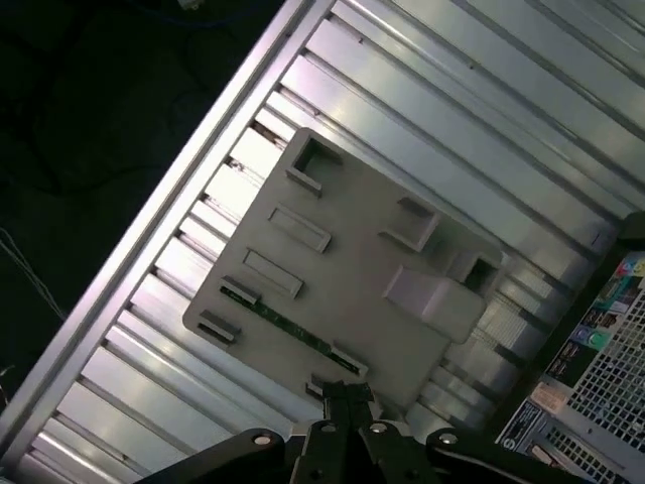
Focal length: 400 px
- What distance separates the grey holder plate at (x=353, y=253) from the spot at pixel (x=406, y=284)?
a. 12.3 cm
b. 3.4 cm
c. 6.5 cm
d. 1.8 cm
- c.
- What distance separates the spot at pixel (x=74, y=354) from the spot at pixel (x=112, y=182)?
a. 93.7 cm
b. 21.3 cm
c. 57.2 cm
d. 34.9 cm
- a.
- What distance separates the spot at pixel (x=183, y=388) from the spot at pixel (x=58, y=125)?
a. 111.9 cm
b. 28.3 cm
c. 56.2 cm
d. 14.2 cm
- a.
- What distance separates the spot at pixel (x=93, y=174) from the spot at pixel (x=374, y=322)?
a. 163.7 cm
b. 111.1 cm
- b.
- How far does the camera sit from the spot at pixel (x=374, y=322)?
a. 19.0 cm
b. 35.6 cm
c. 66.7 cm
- b.
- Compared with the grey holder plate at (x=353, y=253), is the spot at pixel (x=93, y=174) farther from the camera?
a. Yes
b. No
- a.
